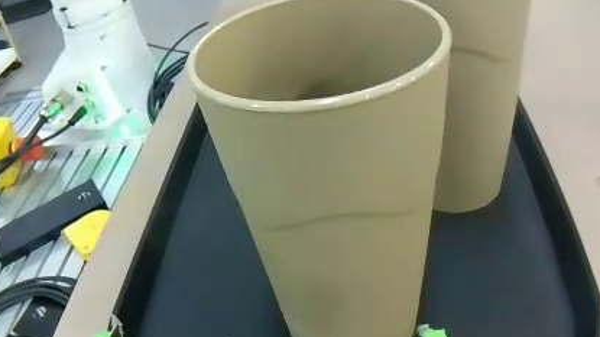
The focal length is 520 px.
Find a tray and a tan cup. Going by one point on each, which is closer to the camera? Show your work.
Tray: at (509, 284), depth ≈ 25.7 cm
Tan cup: at (272, 67), depth ≈ 20.7 cm
Compare the depths: 20.7 < 25.7
Closer: tan cup
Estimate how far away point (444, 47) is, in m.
0.146
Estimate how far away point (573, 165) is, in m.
0.322
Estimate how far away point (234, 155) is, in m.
0.160
